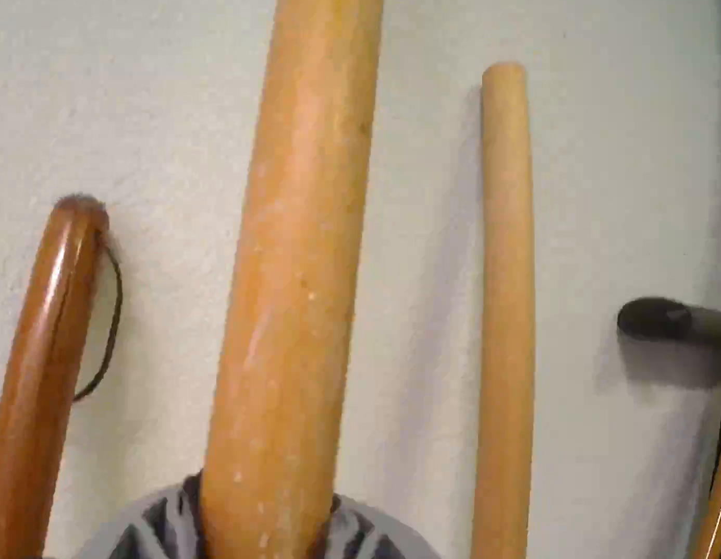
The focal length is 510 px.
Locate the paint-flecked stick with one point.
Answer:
[293, 278]

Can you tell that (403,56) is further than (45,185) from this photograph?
Yes

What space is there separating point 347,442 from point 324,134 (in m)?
0.25

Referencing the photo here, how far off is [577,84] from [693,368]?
303mm

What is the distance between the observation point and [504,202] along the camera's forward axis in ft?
1.07

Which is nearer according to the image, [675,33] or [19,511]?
[19,511]

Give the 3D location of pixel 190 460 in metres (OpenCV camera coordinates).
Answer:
(-0.095, 0.103, 0.271)

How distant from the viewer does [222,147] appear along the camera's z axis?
285mm

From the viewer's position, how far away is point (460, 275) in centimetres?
36.6

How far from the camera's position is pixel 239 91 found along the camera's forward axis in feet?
0.95

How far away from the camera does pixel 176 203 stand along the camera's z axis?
0.27 m

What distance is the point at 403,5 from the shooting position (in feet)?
1.13

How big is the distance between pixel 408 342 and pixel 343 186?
23.9 centimetres

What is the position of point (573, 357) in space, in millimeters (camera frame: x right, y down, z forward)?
(173, 61, 423)

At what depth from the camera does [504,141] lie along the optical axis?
33.9 centimetres

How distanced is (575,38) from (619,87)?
0.204 ft

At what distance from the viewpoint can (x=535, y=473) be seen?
1.328ft

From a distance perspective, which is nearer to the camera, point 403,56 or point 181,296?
point 181,296
